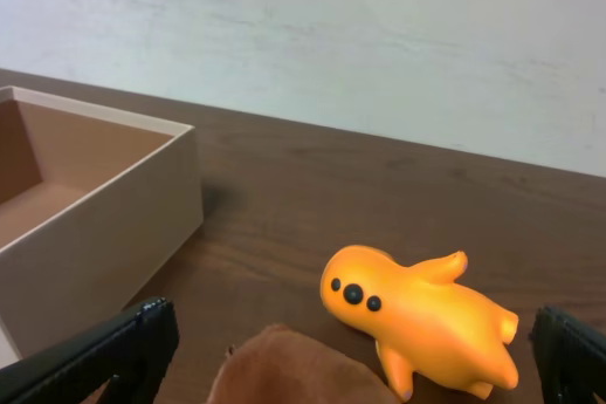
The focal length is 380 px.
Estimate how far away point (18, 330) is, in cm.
20.3
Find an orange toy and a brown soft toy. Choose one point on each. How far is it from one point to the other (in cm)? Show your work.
Orange toy: pixel (439, 327), depth ≈ 23.6 cm
Brown soft toy: pixel (286, 370), depth ≈ 19.2 cm
Offset in the image plane ≈ 8.8 cm
Depth offset = 23.6 - 19.2 = 4.4 cm
Total distance = √(offset in the image plane² + depth offset²) = √(8.8² + 4.4²) = 9.8 cm
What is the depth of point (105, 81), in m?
0.636
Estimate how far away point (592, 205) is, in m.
0.519
